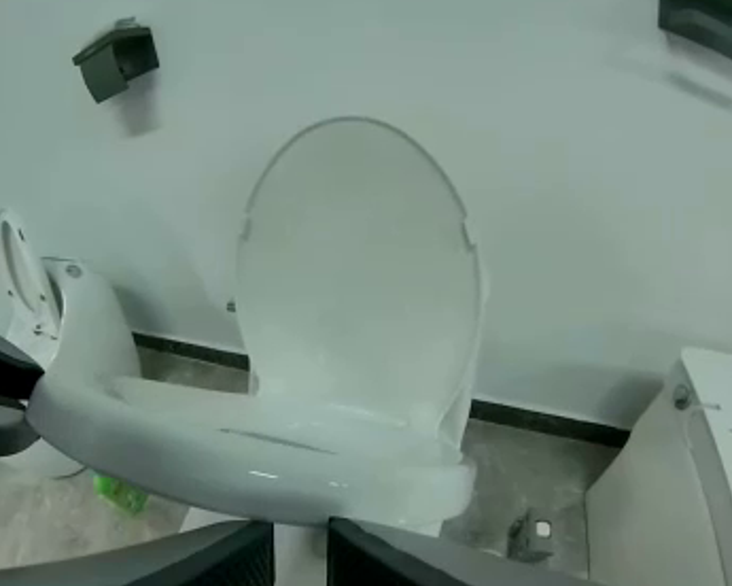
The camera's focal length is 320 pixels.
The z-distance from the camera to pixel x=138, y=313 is 114.2 cm.
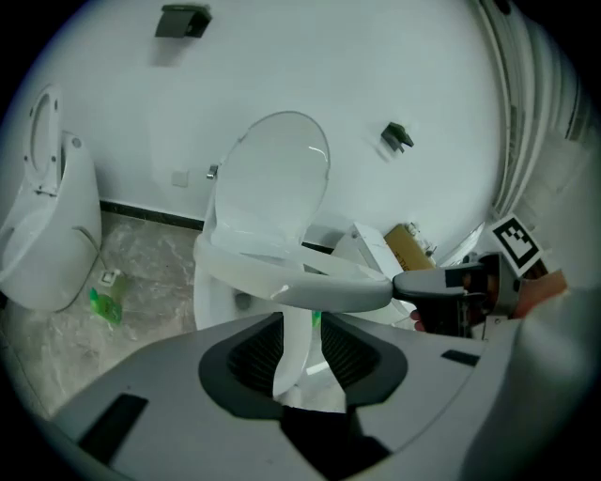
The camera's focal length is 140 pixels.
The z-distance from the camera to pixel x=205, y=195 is 67.7 cm.
